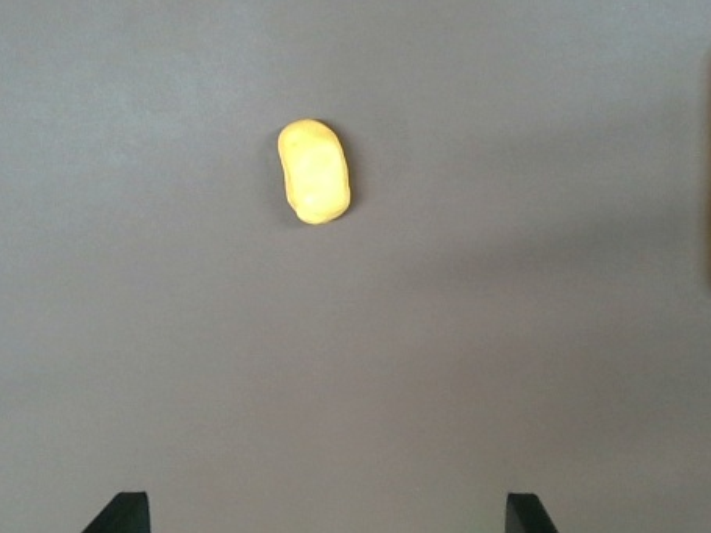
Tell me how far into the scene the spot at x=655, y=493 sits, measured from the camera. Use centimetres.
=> 66 cm
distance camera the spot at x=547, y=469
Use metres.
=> 0.66 m
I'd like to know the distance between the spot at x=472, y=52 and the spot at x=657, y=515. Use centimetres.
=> 55 cm
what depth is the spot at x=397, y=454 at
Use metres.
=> 0.66 m
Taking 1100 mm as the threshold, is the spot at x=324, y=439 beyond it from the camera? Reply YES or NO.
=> NO
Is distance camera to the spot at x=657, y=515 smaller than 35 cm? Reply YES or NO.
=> NO
